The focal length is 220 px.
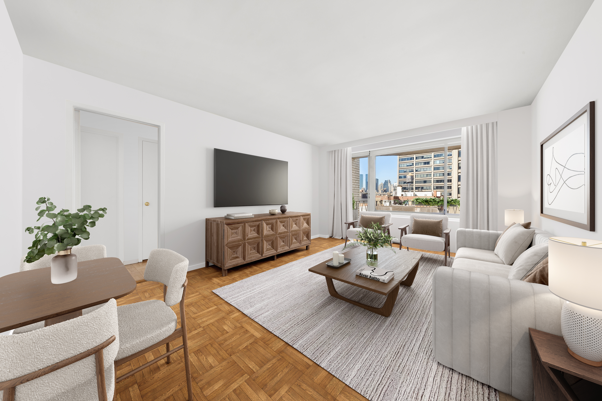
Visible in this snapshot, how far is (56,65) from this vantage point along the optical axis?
2357 mm

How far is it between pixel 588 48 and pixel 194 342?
3.89 m

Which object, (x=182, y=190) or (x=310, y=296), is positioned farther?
(x=182, y=190)

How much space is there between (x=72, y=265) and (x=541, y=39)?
393cm

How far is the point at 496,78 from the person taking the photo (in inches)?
101

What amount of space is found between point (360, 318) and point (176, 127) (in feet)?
11.7

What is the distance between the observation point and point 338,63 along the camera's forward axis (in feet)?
7.45

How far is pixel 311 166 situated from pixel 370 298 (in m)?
4.09

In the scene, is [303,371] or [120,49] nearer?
[303,371]

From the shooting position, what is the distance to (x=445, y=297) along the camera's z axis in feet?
4.71

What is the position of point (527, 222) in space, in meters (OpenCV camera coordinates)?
(3.13, 0.30, 2.98)

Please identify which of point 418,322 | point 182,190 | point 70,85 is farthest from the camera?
point 182,190

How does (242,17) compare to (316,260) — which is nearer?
(242,17)

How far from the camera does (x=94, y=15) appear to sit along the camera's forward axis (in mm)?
1696

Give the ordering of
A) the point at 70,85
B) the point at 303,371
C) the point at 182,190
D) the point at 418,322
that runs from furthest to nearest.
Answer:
the point at 182,190, the point at 70,85, the point at 418,322, the point at 303,371

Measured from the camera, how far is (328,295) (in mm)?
2545

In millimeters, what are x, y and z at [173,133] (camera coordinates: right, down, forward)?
(-1920, -1010, 3256)

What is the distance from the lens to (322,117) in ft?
12.7

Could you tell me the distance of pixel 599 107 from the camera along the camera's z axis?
5.04 ft

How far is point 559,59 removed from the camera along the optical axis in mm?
2195

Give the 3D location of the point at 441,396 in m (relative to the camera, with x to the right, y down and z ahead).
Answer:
(0.84, 1.17, 1.29)

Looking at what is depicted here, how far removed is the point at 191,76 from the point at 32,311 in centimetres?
255

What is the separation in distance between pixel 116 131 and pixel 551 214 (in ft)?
19.8
